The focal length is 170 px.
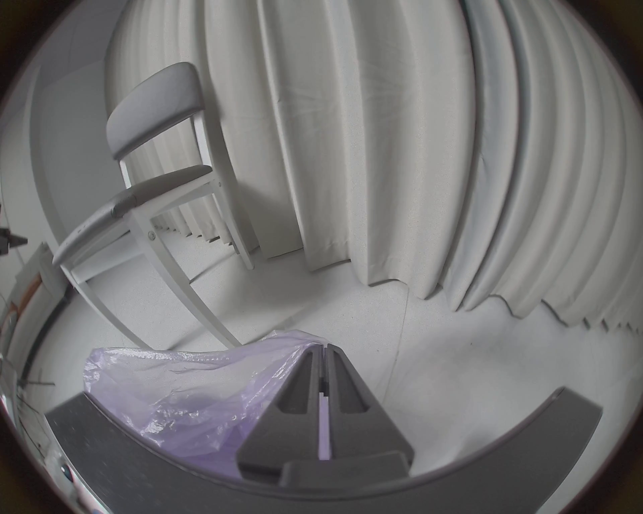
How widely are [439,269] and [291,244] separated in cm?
53.7

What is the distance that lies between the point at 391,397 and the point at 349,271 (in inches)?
16.17

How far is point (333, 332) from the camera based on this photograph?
44.0cm

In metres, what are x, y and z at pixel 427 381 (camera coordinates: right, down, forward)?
(0.236, 0.276, 0.297)

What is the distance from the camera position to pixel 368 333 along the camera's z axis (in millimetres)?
421

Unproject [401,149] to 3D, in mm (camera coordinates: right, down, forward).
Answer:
(169, -227, 307)

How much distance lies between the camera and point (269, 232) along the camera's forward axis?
64.7cm

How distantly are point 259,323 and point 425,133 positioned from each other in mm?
639

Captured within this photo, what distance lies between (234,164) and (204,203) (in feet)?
1.608

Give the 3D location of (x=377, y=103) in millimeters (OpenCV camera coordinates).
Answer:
(105, -288, 249)

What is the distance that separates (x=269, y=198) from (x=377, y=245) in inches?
15.52

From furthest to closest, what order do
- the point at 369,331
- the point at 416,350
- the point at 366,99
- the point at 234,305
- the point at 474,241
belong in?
1. the point at 234,305
2. the point at 369,331
3. the point at 416,350
4. the point at 474,241
5. the point at 366,99

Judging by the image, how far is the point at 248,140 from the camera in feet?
1.457

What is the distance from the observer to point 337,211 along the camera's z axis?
1.702ft

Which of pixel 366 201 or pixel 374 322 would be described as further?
pixel 374 322

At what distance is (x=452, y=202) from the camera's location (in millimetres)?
280

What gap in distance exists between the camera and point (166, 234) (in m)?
1.286

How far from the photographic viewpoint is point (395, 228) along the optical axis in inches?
16.57

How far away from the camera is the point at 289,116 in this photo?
1.092 feet

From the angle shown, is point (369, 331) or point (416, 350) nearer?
point (416, 350)

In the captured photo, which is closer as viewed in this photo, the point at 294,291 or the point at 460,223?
the point at 460,223

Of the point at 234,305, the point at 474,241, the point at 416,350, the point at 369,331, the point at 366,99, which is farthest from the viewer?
the point at 234,305

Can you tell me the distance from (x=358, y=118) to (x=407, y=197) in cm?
20.4
